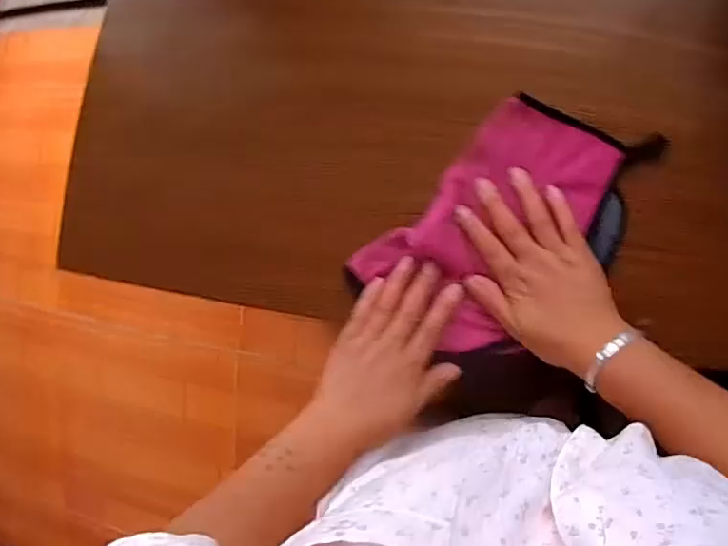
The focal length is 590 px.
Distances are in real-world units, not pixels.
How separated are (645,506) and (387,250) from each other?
1.060 feet

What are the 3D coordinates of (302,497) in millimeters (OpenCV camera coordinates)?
(-49, 156, 394)

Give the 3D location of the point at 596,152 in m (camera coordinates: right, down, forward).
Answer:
(0.205, -0.109, 0.487)

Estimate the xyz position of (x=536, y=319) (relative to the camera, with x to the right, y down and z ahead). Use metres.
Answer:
(0.141, 0.038, 0.466)

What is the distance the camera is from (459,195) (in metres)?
0.49

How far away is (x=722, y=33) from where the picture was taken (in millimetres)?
453

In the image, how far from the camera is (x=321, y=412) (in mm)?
470

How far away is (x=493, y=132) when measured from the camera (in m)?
0.49

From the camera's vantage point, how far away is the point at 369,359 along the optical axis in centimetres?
48.5

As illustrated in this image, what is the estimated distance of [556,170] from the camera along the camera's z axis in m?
0.49

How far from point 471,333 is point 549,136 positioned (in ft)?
0.61

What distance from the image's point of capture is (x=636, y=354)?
16.15 inches

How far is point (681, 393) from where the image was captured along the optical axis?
381 millimetres

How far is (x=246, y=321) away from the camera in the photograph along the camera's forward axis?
4.751 ft
